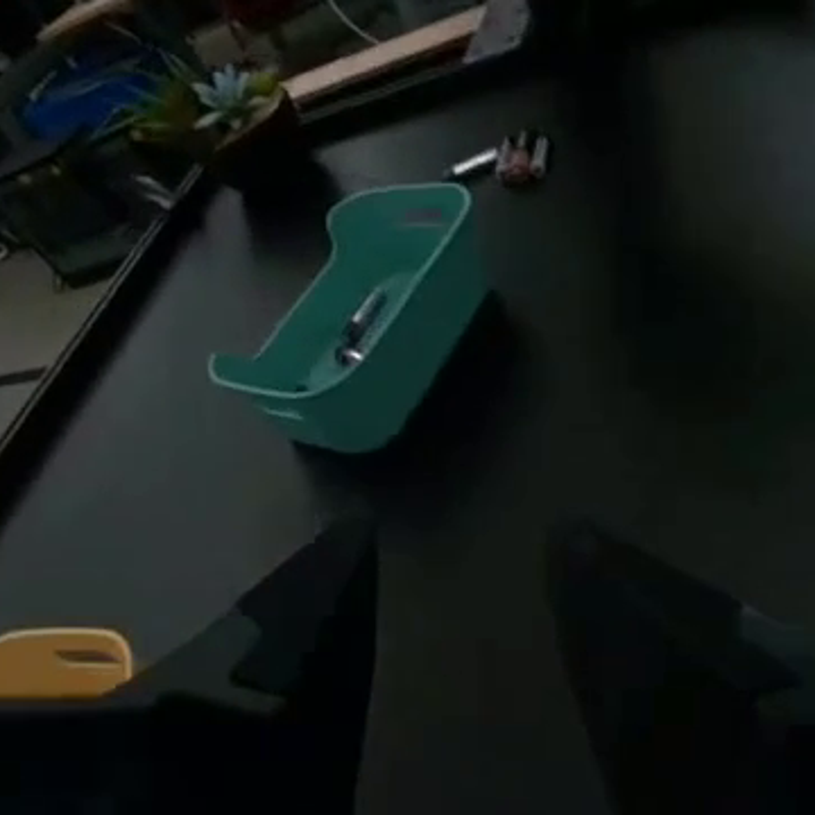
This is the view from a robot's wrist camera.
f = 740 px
Q: How far forward of the tool tip is the teal tray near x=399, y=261, along the tool axis? A rough figure will do.
A: 36cm.
Q: With a tolerance of 3cm, is the gripper pointed at the teal tray?
A: Yep.
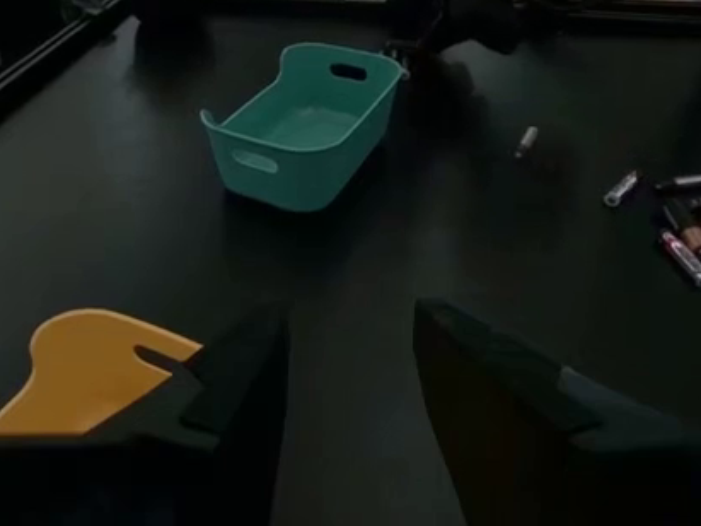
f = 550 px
Q: How far forward of the tool tip is the teal tray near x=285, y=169, along the tool axis? A rough figure will do.
A: 24cm.
